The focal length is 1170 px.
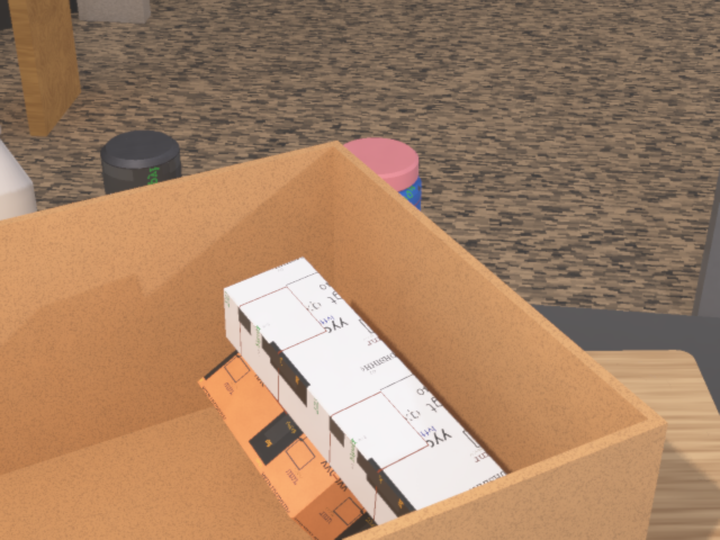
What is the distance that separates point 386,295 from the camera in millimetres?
695

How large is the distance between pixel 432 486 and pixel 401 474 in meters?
0.01

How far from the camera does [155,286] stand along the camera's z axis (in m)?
0.69

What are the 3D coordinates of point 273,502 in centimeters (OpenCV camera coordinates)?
(-5.0, 13.6, 68.8)

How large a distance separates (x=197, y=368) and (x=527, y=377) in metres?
0.25

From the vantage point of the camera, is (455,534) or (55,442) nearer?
(455,534)

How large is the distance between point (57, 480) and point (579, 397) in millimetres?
333

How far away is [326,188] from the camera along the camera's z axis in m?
0.72

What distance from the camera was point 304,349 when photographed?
1.898 feet

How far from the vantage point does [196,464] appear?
28.16 inches

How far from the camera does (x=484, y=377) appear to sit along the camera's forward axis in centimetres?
61.4

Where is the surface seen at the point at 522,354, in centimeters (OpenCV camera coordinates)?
(7.9, 4.2, 57.3)

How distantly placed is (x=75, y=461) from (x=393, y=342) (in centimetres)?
20.7

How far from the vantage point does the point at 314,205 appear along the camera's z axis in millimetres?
722

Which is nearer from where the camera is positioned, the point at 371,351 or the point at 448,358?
the point at 371,351

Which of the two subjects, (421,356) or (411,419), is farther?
(421,356)

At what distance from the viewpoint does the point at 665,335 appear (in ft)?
2.74
